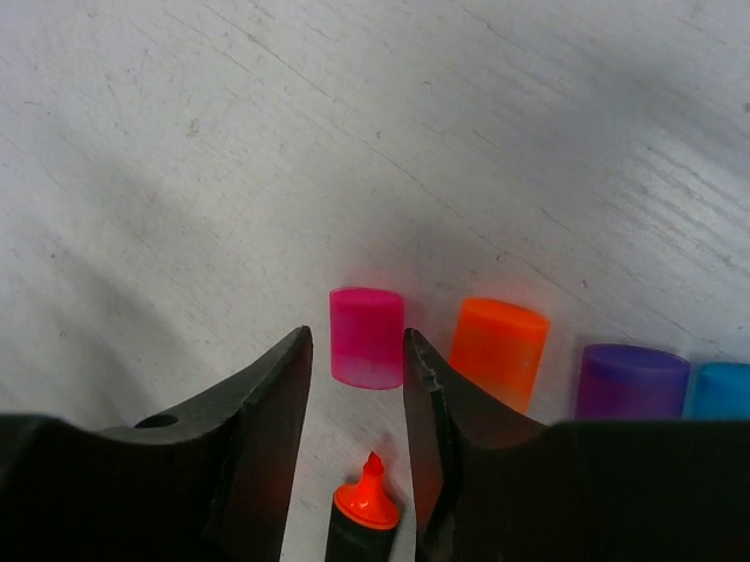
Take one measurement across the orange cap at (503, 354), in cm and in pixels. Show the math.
True size ~ 2.6 cm
Opposite edges: (453, 341), (538, 364)
Apparent size = sqrt((538 - 453)**2 + (364 - 341)**2) = 88 px
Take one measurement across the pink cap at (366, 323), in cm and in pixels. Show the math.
True size ~ 3.3 cm
Opposite edges: (366, 288), (366, 388)
Apparent size = 388 - 288 = 100 px
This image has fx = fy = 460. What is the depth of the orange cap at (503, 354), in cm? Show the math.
Distance = focal length * true size / apparent size = 460 * 2.6 / 88 = 13.6 cm
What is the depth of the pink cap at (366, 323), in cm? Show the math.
Distance = focal length * true size / apparent size = 460 * 3.3 / 100 = 15.2 cm
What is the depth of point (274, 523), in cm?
10.0
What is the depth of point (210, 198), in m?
0.18
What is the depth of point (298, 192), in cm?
16.1
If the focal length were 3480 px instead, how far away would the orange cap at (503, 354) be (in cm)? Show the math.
Distance = focal length * true size / apparent size = 3480 * 2.6 / 88 = 102.8 cm
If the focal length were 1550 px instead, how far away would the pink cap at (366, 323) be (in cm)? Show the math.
Distance = focal length * true size / apparent size = 1550 * 3.3 / 100 = 51.1 cm
